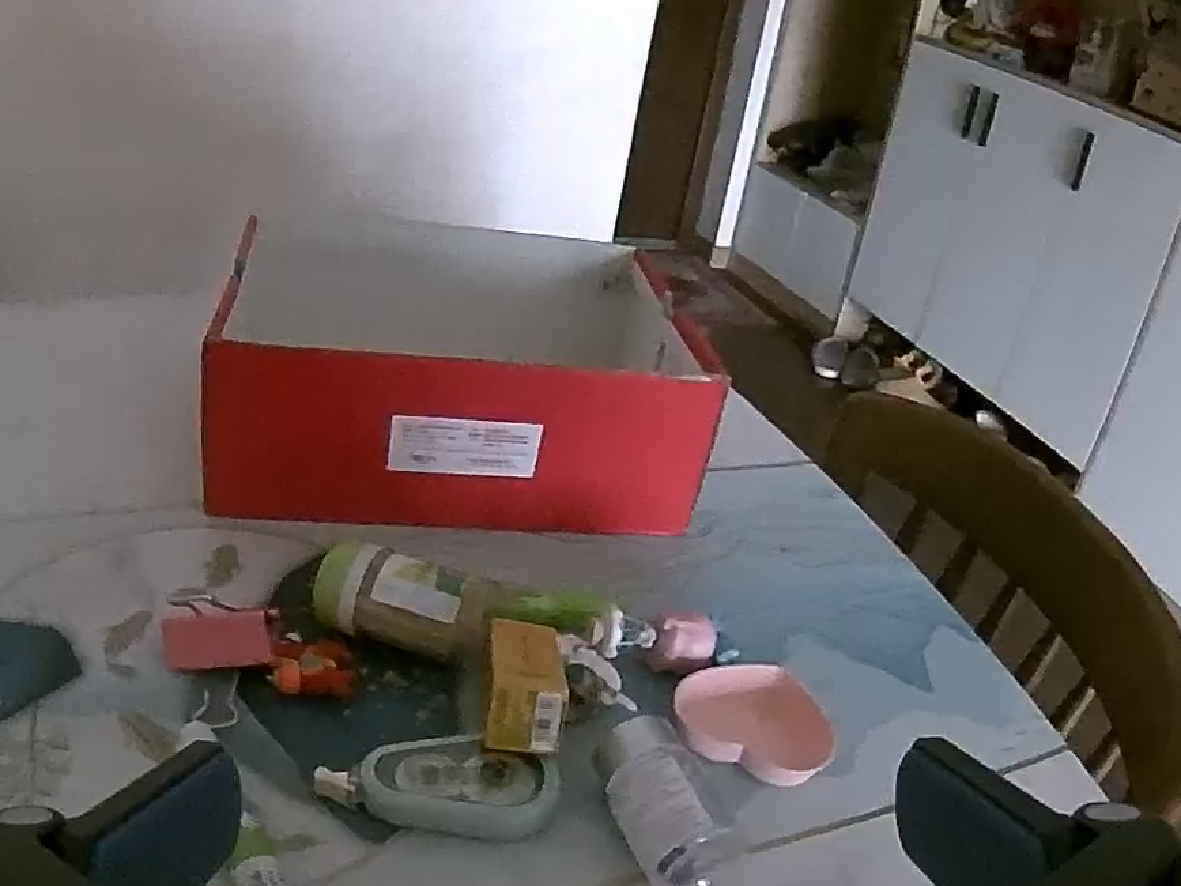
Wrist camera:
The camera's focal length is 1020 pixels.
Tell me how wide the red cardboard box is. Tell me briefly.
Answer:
268 millimeters or so.
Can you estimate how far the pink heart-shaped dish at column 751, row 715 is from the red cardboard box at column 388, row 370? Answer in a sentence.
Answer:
That's roughly 237 millimeters.
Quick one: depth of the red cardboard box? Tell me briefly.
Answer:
Roughly 487 millimeters from the viewpoint.
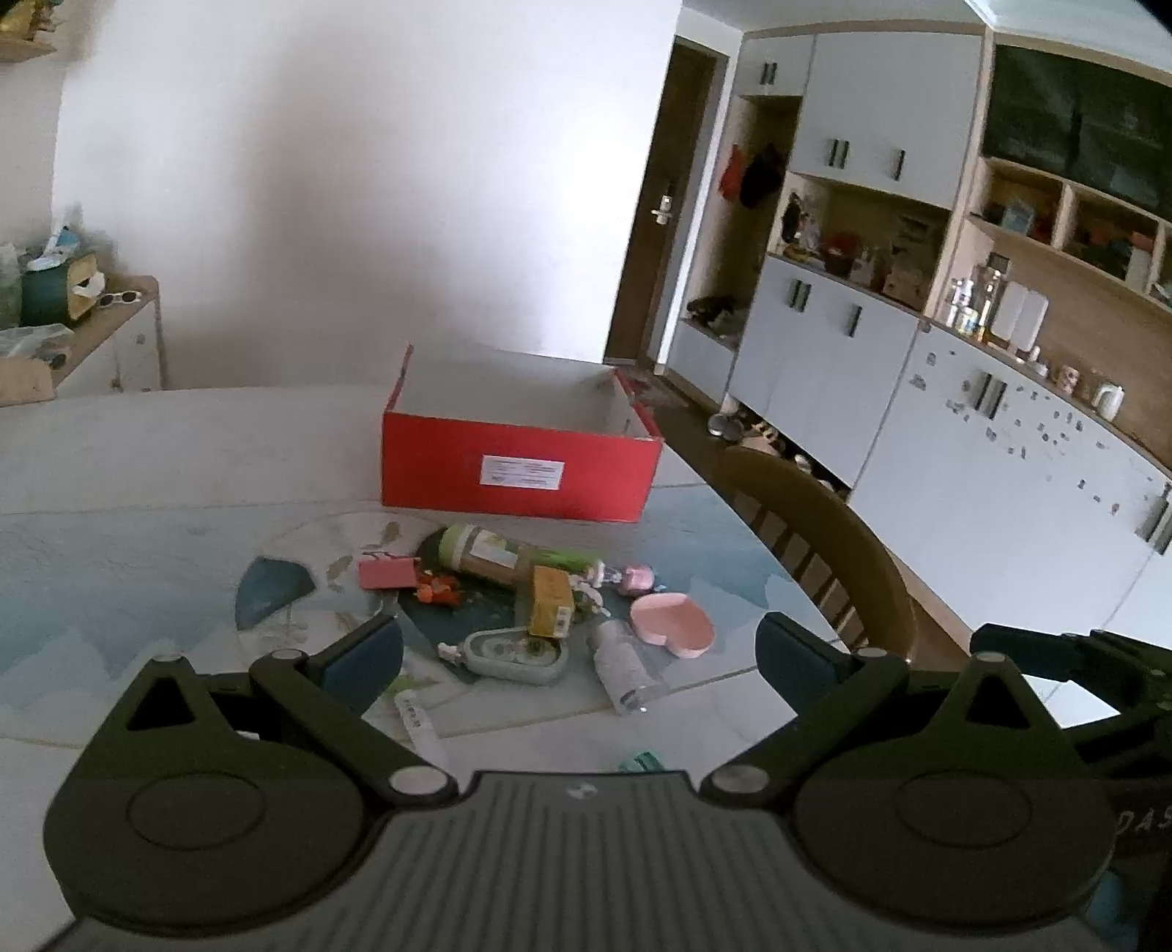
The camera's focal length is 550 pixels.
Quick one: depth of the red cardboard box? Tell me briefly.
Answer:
Roughly 492 millimeters from the viewpoint.
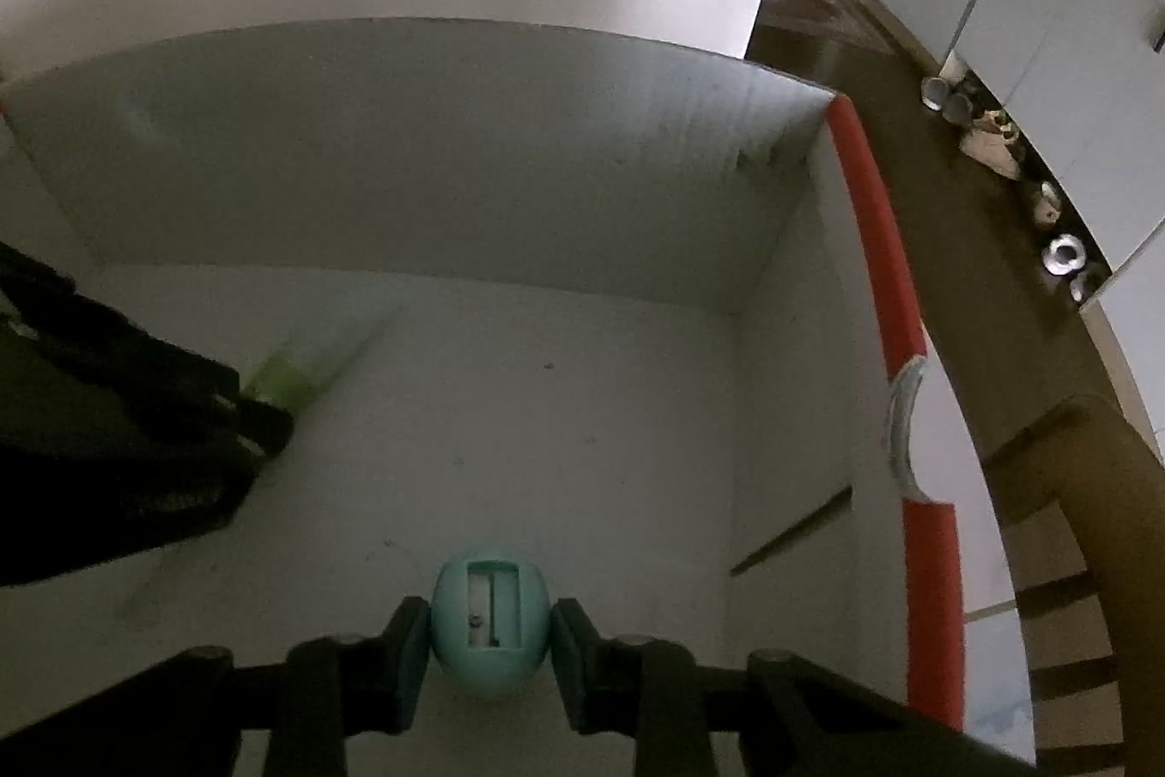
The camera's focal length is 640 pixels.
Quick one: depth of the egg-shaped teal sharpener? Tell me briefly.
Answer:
Roughly 139 millimeters from the viewpoint.
